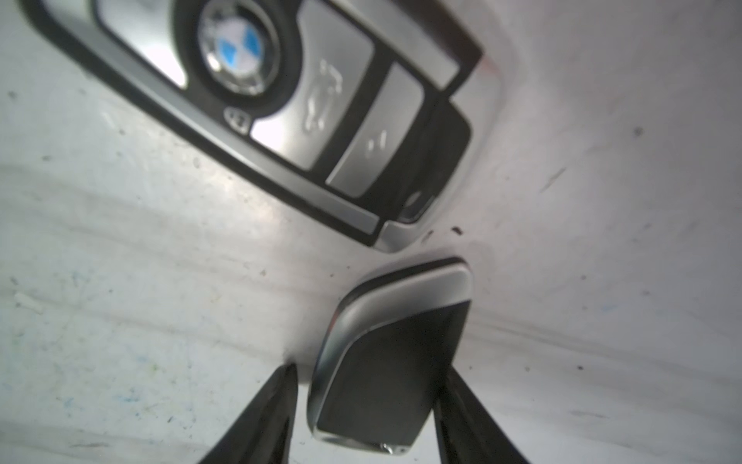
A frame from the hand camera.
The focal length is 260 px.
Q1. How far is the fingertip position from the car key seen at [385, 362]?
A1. The gap is 2.5cm.

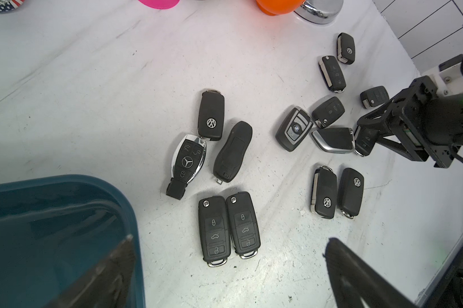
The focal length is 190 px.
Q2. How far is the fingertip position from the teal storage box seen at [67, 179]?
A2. The gap is 12.8cm.

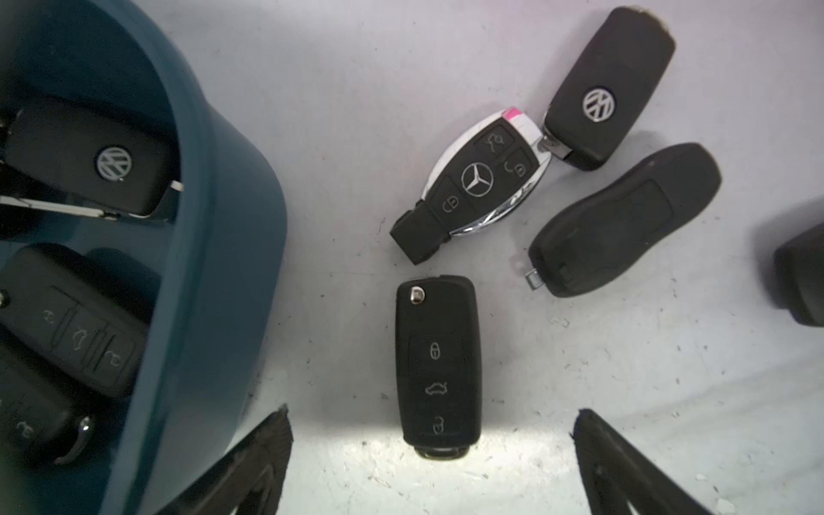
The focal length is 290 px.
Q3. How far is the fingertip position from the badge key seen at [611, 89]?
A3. The gap is 13.6cm.

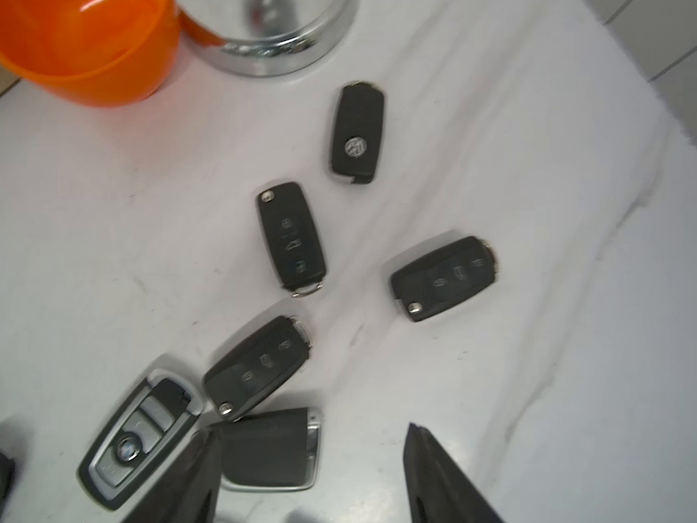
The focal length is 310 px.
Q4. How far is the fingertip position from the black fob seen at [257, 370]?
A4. The gap is 9.7cm.

